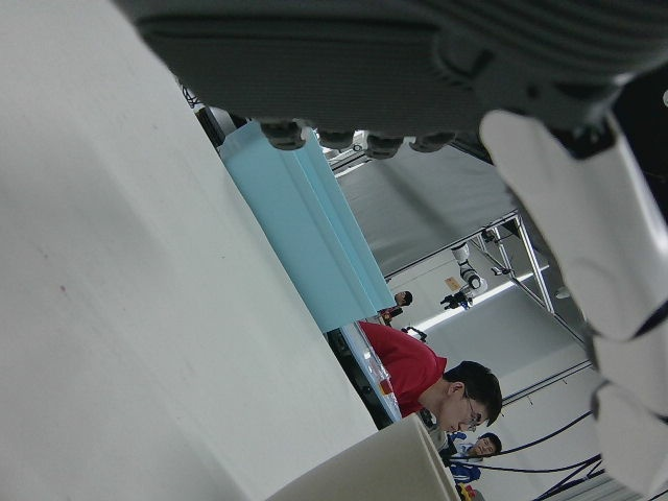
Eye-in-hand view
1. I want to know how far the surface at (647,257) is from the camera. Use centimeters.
approximately 7.4 cm
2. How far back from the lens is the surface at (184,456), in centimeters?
approximately 23.1 cm
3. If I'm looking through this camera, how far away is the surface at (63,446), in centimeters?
approximately 16.6 cm
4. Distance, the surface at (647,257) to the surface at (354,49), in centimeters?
approximately 5.6 cm
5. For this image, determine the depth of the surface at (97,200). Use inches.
approximately 10.5 in
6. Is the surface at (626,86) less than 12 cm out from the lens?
no
